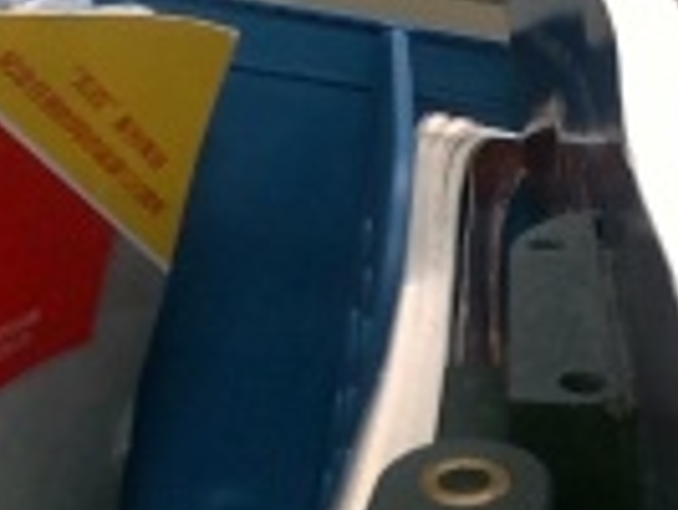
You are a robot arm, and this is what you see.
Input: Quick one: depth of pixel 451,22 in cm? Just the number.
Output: 141.2
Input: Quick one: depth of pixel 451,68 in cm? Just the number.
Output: 21.1
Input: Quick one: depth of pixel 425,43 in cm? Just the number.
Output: 20.9
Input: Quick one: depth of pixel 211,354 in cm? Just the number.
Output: 23.6
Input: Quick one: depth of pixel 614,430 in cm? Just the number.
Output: 7.8
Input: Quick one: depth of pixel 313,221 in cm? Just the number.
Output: 22.4
